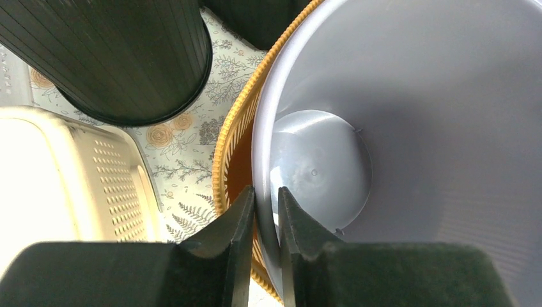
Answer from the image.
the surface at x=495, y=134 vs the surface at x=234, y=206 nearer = The surface at x=234, y=206.
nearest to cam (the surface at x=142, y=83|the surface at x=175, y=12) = The surface at x=175, y=12.
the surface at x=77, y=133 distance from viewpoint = 25 centimeters.
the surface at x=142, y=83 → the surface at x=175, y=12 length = 9 centimeters.
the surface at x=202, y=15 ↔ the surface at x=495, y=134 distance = 43 centimeters.
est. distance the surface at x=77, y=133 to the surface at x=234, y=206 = 22 centimeters.
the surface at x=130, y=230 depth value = 29 centimeters.
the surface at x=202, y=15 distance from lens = 45 centimeters.
